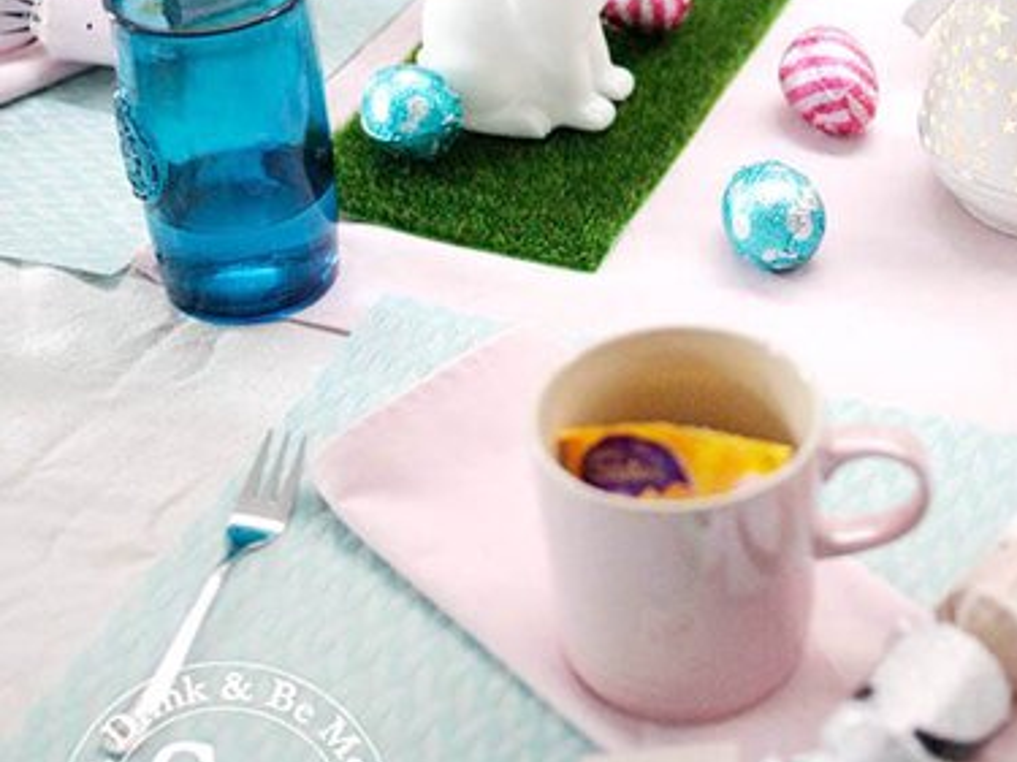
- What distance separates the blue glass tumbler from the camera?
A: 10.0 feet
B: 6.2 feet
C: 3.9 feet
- C
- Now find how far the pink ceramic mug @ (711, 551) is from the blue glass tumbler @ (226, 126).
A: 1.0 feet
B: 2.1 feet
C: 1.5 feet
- A
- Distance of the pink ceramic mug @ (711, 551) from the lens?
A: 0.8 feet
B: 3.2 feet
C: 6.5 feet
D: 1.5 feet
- B
